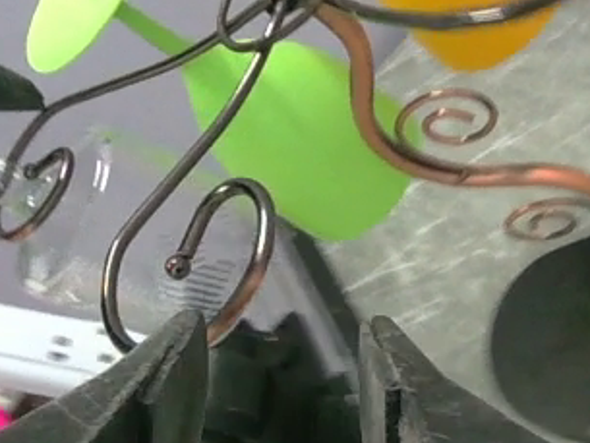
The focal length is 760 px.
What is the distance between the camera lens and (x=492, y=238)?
54.2 centimetres

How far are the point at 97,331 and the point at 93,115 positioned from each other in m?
0.28

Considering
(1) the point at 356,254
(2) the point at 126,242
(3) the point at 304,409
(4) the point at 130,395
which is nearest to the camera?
(4) the point at 130,395

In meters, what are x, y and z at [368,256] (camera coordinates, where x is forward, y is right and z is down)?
(0.626, 0.060, 0.029)

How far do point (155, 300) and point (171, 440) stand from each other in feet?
0.60

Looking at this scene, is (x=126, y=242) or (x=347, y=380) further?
(x=347, y=380)

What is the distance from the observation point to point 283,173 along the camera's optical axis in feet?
1.16

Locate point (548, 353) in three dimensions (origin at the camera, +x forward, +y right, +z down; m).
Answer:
(0.453, 0.153, 0.079)

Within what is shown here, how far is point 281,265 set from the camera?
0.70m

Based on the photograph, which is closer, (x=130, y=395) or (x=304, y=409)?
(x=130, y=395)

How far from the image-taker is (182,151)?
0.76m

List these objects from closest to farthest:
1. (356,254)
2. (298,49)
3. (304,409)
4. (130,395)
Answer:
(130,395), (298,49), (304,409), (356,254)

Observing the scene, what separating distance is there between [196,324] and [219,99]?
212 mm

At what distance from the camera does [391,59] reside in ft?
2.34

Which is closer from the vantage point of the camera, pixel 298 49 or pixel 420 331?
pixel 298 49

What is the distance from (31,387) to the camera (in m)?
0.49

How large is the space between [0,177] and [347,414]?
1.212 feet

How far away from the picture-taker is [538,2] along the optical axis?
14.9cm

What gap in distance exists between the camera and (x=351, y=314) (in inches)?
24.19

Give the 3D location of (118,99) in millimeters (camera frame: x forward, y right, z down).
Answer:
(703, -161, -112)

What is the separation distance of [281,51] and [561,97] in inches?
11.39

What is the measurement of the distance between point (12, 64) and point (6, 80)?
422 millimetres

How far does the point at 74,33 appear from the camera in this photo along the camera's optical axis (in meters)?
0.29
